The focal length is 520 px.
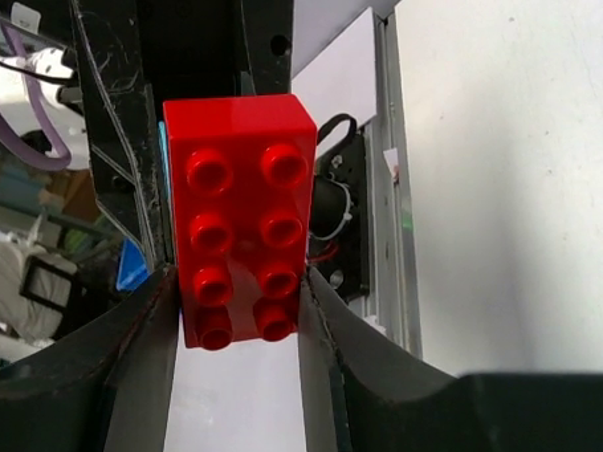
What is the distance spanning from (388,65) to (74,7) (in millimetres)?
507

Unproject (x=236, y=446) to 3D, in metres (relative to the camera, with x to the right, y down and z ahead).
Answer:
(-0.077, 0.258, 0.608)

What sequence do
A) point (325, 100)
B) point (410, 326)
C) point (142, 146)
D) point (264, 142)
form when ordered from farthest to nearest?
point (325, 100), point (410, 326), point (142, 146), point (264, 142)

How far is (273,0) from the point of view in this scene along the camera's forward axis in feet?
0.609

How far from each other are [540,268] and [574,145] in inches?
3.71

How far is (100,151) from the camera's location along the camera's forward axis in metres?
0.196

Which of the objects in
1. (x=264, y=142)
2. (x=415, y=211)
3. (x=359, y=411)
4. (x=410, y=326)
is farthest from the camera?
(x=415, y=211)

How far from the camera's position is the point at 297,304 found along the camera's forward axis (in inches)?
5.35

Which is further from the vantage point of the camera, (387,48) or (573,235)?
(387,48)

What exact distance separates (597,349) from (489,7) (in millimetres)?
340

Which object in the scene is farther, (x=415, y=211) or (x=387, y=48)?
(x=387, y=48)

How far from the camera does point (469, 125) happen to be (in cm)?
48.1

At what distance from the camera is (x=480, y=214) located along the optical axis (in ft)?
1.437

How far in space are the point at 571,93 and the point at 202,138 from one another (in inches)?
15.14

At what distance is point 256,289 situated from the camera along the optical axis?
130 mm

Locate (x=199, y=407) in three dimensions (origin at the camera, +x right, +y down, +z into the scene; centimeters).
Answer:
(-14.2, 25.2, 71.5)

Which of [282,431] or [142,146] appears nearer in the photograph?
[142,146]

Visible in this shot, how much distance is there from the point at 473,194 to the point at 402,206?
0.084m

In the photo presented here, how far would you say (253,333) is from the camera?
0.454 feet

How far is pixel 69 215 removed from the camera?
12.258 feet

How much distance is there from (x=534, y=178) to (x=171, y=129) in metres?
0.364

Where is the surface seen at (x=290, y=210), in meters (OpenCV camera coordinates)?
(-0.003, -0.004, 0.119)

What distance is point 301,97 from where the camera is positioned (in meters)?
0.769
